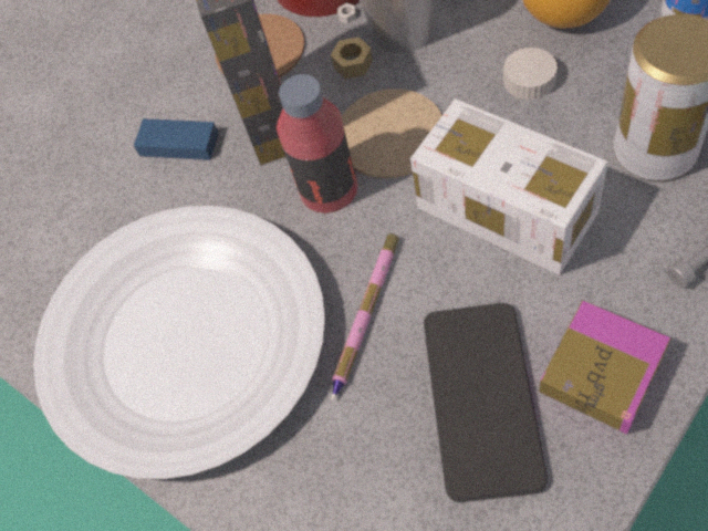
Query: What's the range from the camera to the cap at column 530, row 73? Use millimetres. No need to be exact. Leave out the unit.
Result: 740
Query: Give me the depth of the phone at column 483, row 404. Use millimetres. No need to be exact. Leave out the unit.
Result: 609
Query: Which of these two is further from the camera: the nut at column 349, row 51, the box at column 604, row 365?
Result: nut
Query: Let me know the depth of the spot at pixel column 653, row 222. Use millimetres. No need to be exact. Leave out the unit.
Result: 670
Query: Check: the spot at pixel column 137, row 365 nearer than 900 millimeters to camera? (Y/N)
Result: Y
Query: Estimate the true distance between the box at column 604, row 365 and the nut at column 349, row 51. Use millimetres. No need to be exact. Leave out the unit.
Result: 379
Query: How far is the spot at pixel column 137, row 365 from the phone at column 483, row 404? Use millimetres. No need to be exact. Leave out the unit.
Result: 268
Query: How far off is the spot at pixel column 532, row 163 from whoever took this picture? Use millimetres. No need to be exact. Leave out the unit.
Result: 630
